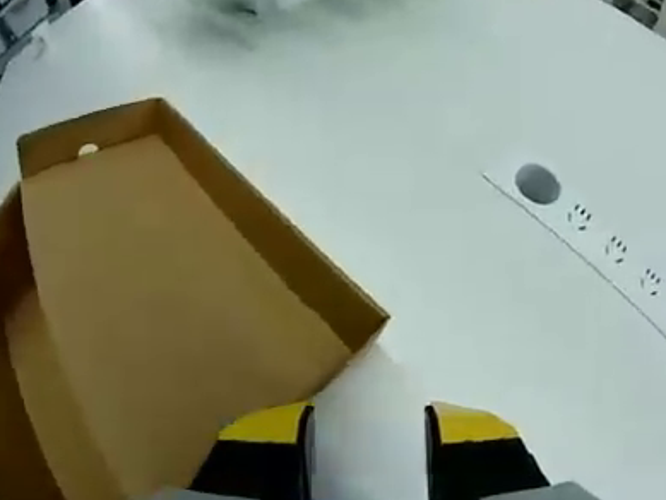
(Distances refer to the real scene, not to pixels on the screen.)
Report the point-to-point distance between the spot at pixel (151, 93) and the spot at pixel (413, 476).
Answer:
494 millimetres
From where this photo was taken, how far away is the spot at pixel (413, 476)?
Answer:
Roughly 181 millimetres.
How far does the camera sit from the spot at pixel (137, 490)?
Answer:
About 119 millimetres from the camera.
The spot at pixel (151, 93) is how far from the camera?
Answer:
399 millimetres from the camera.
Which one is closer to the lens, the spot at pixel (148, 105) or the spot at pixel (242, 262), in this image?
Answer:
The nearer one is the spot at pixel (242, 262).
